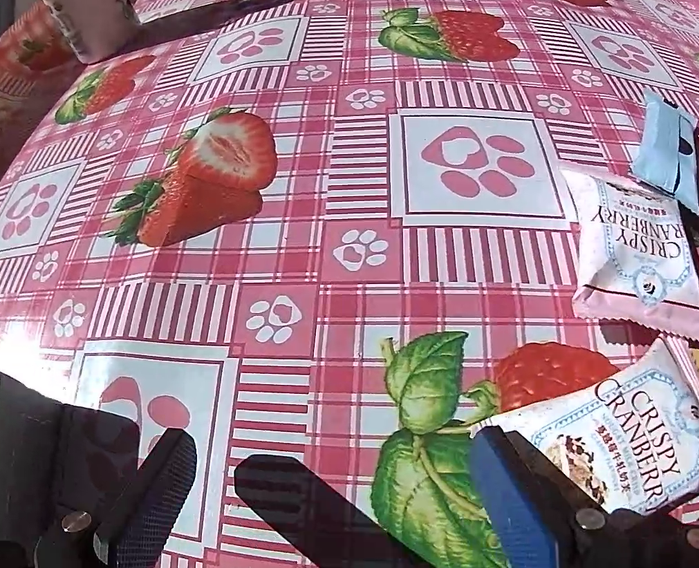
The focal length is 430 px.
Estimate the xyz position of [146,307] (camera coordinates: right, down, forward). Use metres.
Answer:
(-0.078, 0.008, 0.151)

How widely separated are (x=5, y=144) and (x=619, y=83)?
0.453 meters

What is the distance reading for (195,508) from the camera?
11.4 cm

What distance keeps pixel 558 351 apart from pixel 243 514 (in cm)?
11.3

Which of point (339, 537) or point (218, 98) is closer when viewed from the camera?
point (339, 537)

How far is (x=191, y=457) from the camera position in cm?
10.1

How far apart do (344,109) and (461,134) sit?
0.058 metres

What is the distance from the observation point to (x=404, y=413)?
0.123m

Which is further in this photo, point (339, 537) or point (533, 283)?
point (533, 283)

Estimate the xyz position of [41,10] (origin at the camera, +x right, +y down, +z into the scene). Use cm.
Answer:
(-32.9, -31.4, 30.0)

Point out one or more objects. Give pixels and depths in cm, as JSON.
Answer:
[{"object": "strawberry-print tablecloth", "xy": [343, 280], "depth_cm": 14.9}, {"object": "light blue bar", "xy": [664, 152], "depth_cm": 14.6}, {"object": "plastic bottle", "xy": [80, 0], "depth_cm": 24.3}]

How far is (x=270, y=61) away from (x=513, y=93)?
0.139 metres

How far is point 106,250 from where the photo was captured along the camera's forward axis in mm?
170

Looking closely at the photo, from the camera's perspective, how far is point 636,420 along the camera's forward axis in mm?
94

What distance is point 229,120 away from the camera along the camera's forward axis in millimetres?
200

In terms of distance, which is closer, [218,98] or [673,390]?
[673,390]

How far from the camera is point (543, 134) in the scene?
0.176 metres

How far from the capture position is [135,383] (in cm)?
13.7
